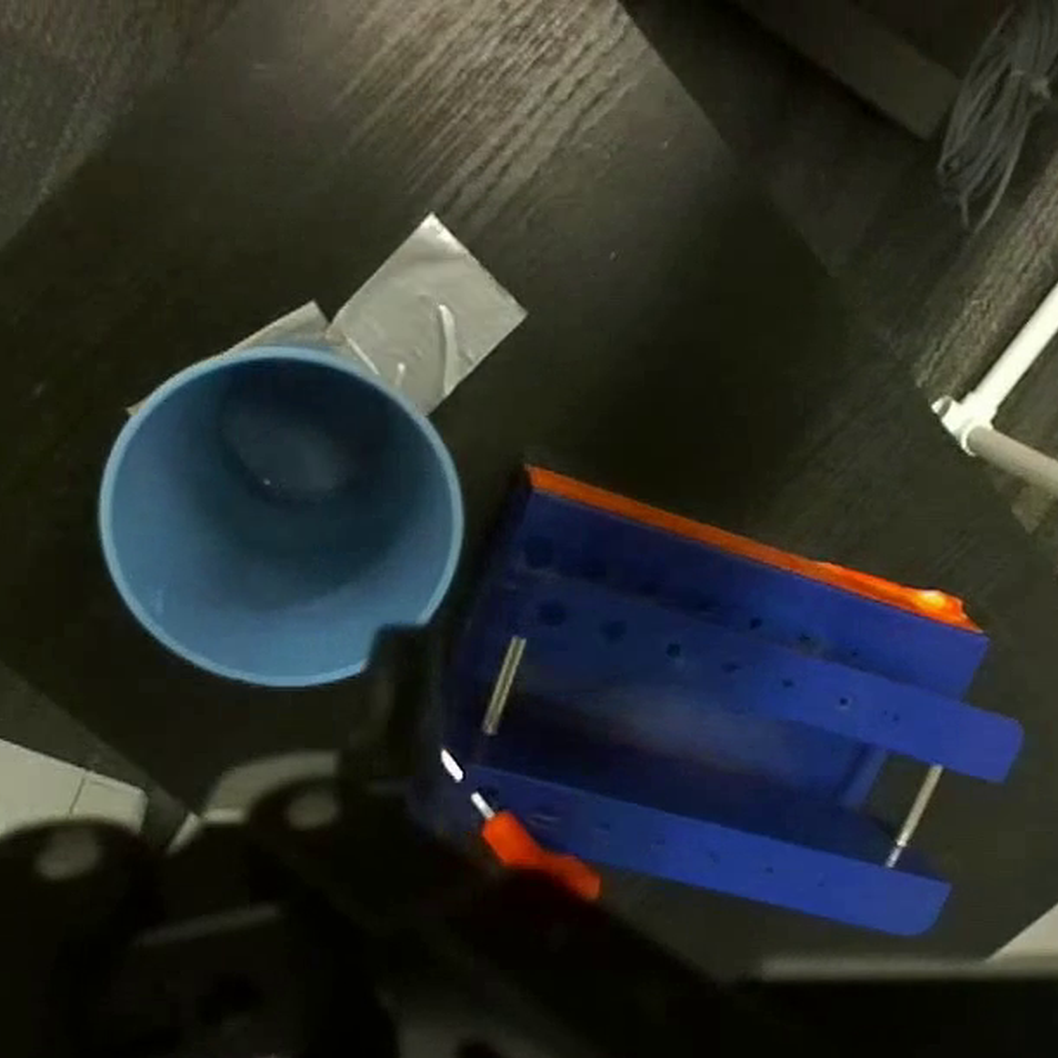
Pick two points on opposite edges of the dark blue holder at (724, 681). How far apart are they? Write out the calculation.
Physical size ≈ 12.5 cm
Opposite edges: (677, 880), (782, 556)
Size in pixels = √((782 - 677)² + (880 - 556)²) = 341 px
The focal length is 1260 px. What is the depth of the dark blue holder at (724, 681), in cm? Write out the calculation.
Distance from the camera = focal length × physical size / size in pixels = 1260 × 12.5 / 341 = 46.2 cm
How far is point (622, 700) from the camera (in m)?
0.495
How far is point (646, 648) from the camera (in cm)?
43.4
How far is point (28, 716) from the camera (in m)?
1.559
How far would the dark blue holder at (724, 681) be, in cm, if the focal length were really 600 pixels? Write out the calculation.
Distance from the camera = focal length × physical size / size in pixels = 600 × 12.5 / 341 = 22.0 cm
